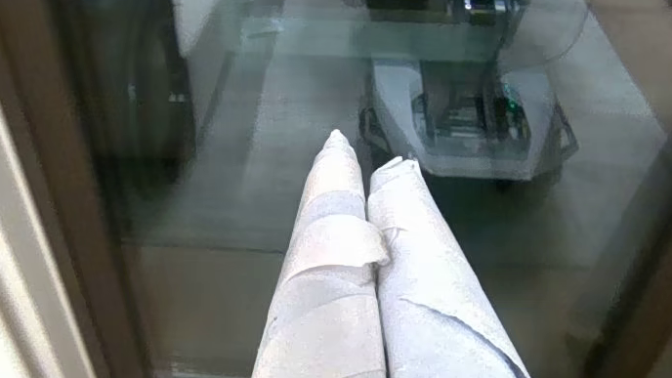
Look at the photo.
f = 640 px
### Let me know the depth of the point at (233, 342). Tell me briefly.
The distance from the camera to the point at (233, 342) is 1148 mm.

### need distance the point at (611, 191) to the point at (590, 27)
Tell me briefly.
Measured point to point, the point at (611, 191) and the point at (590, 27) are 262 mm apart.

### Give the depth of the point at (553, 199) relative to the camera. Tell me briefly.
The estimated depth of the point at (553, 199) from the camera is 929 mm.

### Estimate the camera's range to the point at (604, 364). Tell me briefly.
From where the picture was taken, the point at (604, 364) is about 1138 mm away.

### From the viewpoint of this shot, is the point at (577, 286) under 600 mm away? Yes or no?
No

